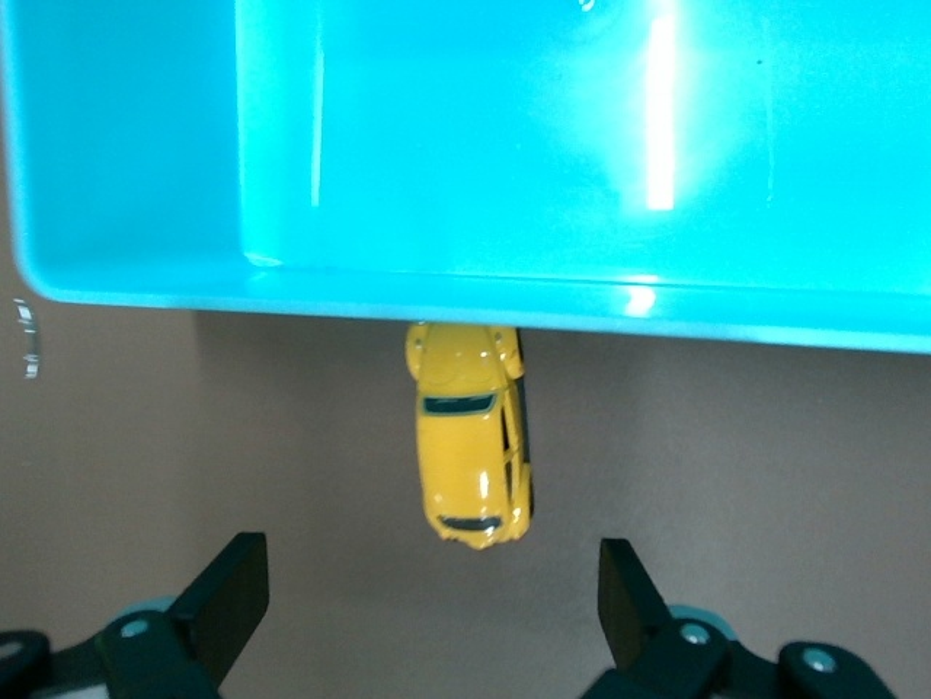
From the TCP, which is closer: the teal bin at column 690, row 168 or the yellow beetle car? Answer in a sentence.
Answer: When the teal bin and the yellow beetle car are compared by distance to the fingertips, the closer is the yellow beetle car.
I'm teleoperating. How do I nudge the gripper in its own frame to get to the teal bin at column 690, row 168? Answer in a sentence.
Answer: The hand-frame displacement from the fingertips to the teal bin at column 690, row 168 is 3.8 inches right, 5.2 inches up and 2.7 inches forward.
